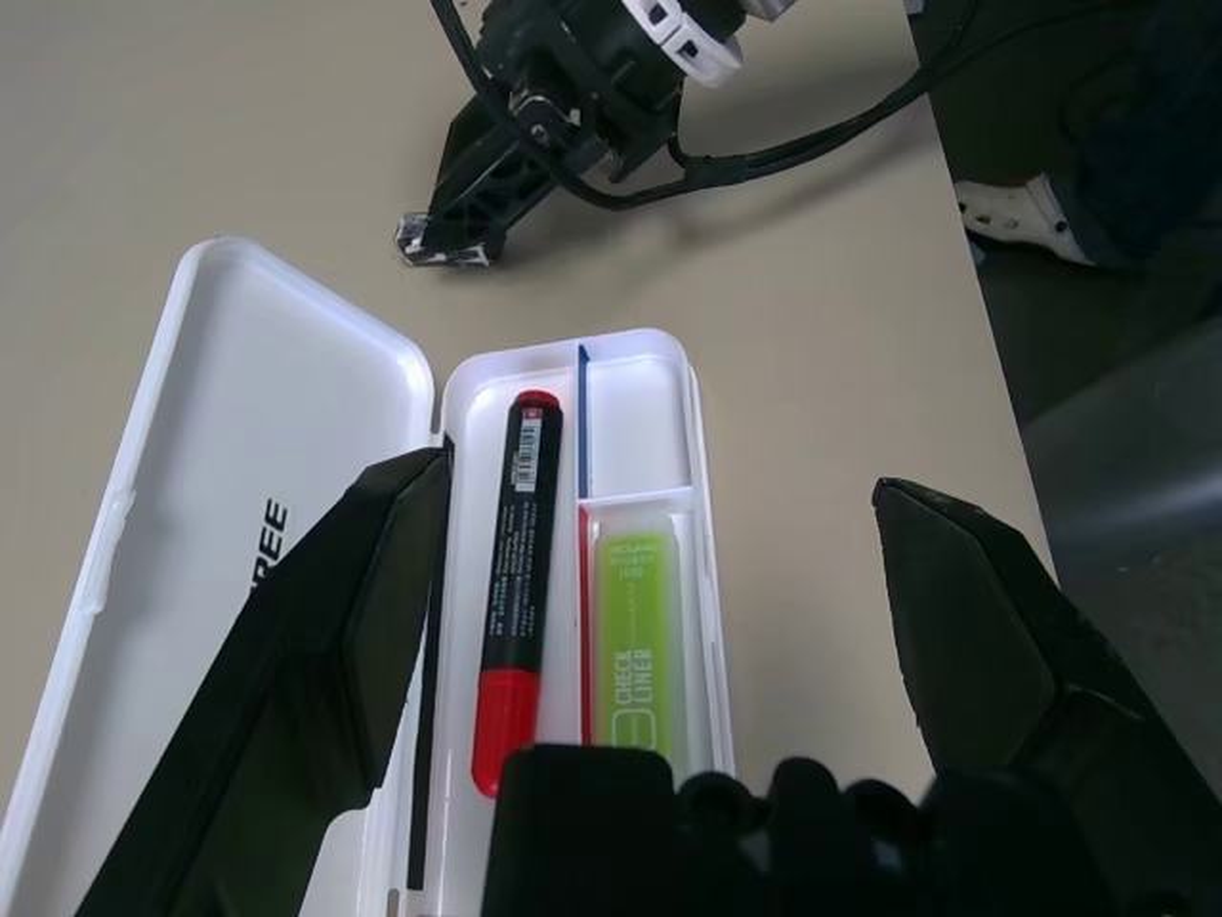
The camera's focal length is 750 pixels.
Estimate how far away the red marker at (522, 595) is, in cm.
21.1
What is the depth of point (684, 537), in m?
0.224
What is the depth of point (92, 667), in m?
0.153
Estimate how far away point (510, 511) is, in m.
0.228
